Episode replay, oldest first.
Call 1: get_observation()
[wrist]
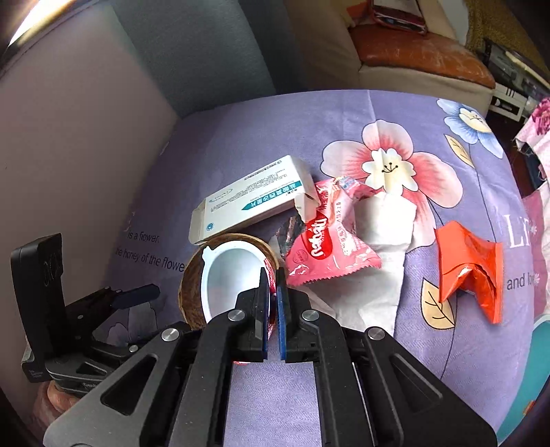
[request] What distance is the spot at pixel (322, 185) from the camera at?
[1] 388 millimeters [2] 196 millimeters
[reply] 2
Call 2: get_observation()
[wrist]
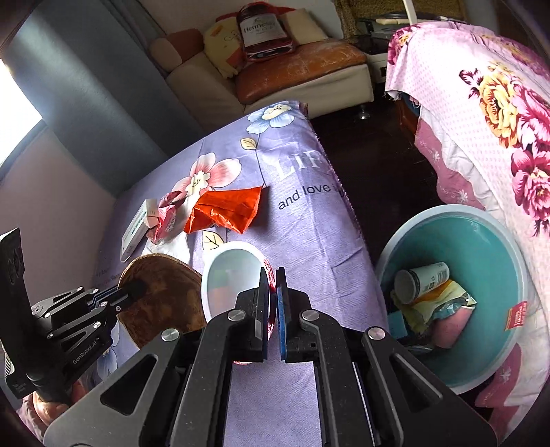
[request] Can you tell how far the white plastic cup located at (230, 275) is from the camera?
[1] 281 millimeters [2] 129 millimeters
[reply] 2
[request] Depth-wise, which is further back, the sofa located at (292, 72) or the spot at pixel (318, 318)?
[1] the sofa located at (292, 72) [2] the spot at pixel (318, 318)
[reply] 1
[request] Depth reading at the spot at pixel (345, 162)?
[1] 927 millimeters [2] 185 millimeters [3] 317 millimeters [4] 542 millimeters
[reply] 1
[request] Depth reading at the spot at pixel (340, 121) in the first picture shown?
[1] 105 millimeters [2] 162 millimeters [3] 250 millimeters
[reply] 3
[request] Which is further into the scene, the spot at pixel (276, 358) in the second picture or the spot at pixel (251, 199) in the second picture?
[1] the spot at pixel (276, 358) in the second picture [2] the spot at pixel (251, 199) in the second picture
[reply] 2
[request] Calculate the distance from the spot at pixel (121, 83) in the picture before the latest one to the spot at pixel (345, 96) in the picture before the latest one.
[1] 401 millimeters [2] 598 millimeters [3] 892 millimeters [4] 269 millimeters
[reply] 1
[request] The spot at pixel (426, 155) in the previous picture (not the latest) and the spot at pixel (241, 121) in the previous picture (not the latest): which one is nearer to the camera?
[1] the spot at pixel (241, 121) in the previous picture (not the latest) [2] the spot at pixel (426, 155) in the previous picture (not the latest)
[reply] 2
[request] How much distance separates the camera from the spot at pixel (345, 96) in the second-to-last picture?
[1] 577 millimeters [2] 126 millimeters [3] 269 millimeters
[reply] 3
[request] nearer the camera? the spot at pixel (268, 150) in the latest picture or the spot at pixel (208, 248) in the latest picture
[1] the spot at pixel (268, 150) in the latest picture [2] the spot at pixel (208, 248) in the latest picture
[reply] 2
